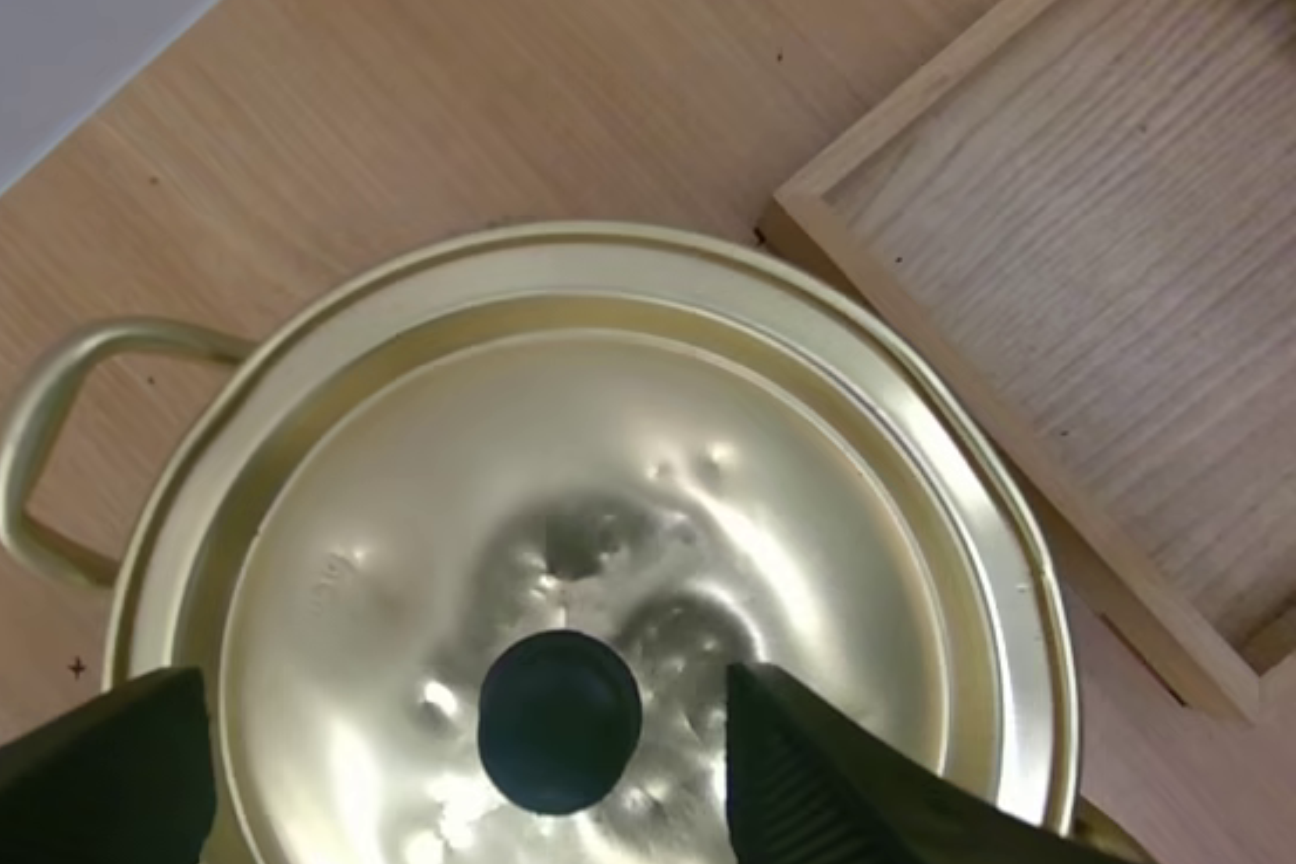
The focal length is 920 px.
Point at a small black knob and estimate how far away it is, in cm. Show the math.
Position in the image: (558, 701)
Edges: (560, 631), (560, 813)
Size in the image = 813 - 631 = 182 px
Real size: about 2.7 cm
Distance = focal length * real size / size in the image = 920 * 2.7 / 182 = 13.6 cm
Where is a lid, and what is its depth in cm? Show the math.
Position in the image: (636, 441)
Edges: (113, 632), (1065, 632)
Size in the image = 1065 - 113 = 952 px
Real size: about 16.8 cm
Distance = focal length * real size / size in the image = 920 * 16.8 / 952 = 16.2 cm
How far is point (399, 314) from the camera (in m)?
0.165
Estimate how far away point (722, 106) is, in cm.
24.0
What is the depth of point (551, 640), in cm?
14.1
